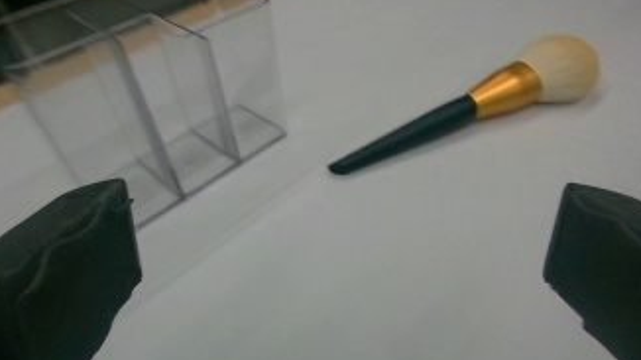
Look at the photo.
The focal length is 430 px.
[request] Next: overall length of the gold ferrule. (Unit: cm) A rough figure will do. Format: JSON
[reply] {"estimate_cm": 4}
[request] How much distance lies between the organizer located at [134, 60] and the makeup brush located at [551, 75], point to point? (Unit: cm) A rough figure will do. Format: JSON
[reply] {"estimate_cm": 24}
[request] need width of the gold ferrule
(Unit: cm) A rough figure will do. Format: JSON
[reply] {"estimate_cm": 3}
